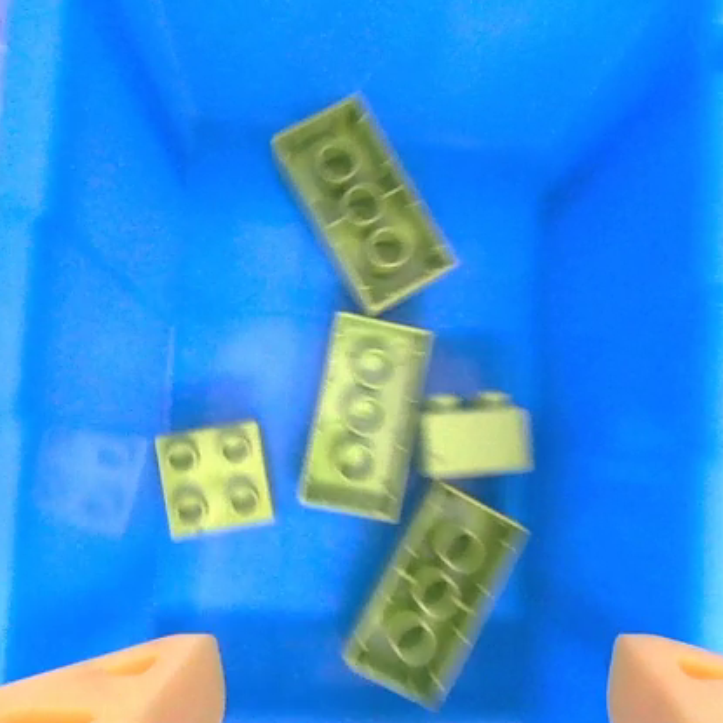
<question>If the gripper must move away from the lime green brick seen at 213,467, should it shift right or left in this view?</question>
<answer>Right</answer>
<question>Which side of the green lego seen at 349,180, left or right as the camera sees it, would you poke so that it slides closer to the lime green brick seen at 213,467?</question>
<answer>Right</answer>
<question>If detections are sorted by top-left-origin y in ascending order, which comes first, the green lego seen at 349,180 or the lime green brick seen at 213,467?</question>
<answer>The green lego</answer>
